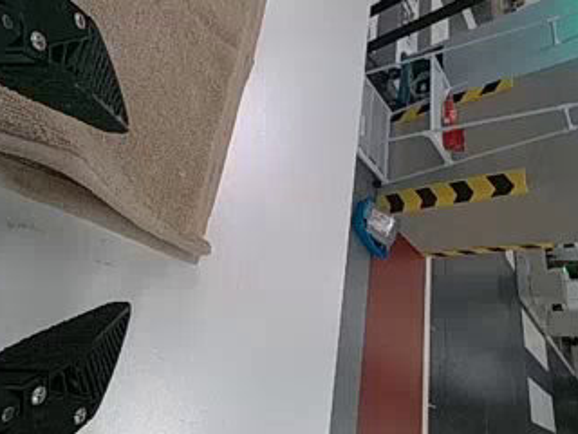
Determine whether the point at (x=504, y=405) is positioned at a distance of less than 8 m from the camera. True or false? True.
How far off is the point at (x=575, y=330) from the point at (x=409, y=156), in m? Round it. Leave out the unit. 6.9
Assess if the point at (x=232, y=174) is at a larger distance from the camera than the point at (x=575, y=330). True or false? False.
From where this photo was taken, how far away is the point at (x=409, y=156), in m? Round it. Leave out the unit. 2.4
The point at (x=89, y=275) is how far from the camera, in m? Round it. Leave out the unit. 0.2
